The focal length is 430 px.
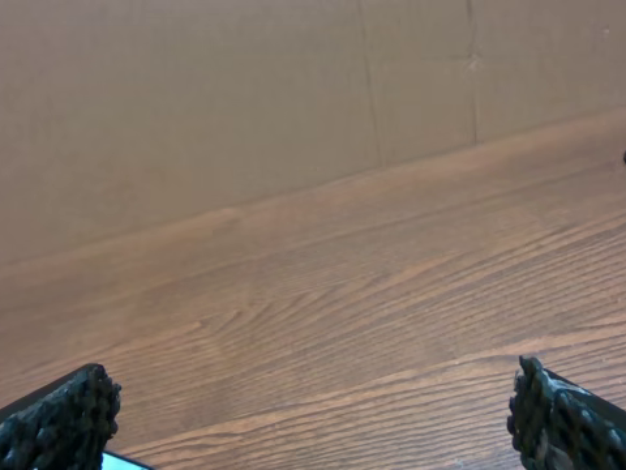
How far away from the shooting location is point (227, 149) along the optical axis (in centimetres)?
59.0

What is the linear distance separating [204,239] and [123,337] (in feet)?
0.573

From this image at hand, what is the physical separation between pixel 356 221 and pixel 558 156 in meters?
0.278

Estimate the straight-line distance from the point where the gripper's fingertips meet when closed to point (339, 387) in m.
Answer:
0.220

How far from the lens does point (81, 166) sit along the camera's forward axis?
57.5cm

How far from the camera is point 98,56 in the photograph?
520 millimetres

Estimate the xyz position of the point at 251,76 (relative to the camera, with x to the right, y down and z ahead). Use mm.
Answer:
(-80, -206, 553)

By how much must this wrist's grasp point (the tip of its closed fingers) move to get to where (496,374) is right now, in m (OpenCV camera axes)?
(0.123, 0.059, 0.186)

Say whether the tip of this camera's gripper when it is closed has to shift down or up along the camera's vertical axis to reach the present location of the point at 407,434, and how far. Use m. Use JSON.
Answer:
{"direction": "down", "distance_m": 0.088}

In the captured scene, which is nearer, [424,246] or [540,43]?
[424,246]

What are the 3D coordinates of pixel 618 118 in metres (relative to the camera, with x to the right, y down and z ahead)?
(0.436, -0.166, 0.594)

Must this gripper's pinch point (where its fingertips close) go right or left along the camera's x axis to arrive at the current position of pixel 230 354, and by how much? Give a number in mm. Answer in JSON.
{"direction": "left", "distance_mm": 69}

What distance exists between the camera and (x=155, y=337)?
0.396 meters

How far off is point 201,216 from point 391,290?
1.124ft

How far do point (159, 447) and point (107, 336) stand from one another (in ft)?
0.537

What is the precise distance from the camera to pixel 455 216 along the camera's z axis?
0.465 metres

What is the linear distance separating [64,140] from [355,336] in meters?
0.468

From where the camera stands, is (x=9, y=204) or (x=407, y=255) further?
(x=9, y=204)

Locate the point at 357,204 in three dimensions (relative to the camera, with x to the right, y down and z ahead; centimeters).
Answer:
(5.7, -3.9, 53.8)

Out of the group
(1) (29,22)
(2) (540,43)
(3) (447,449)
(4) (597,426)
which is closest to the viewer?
(4) (597,426)

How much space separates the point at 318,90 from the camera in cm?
57.1

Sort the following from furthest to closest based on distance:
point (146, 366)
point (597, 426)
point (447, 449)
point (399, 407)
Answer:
point (146, 366) → point (399, 407) → point (447, 449) → point (597, 426)

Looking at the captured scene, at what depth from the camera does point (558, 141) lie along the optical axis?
0.569 meters

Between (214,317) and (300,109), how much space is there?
0.315 metres

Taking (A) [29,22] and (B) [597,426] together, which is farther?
(A) [29,22]

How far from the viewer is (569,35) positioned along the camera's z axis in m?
0.578

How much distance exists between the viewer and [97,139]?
0.562 meters
